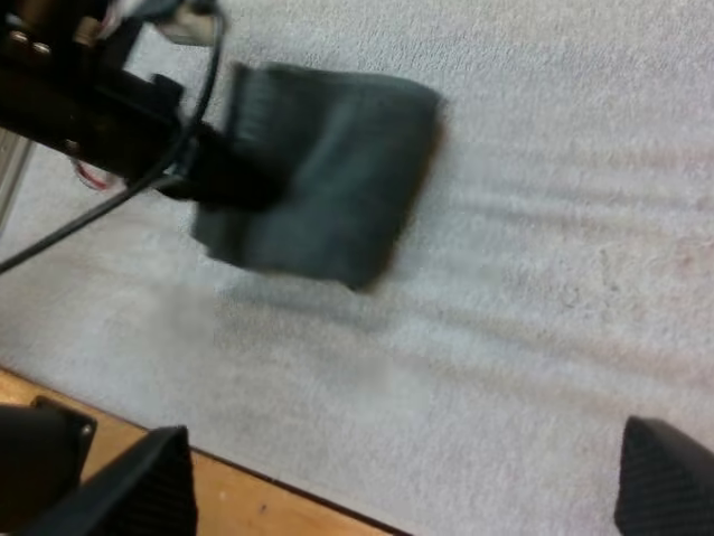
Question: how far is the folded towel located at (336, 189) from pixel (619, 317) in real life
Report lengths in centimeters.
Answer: about 20.6 cm

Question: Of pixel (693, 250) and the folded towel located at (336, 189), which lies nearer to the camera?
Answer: pixel (693, 250)

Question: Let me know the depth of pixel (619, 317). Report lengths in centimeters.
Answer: about 38.0 cm

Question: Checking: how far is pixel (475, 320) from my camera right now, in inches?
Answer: about 16.5 in

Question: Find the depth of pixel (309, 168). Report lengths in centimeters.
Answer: about 48.7 cm

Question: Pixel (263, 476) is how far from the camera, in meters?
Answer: about 0.461 m

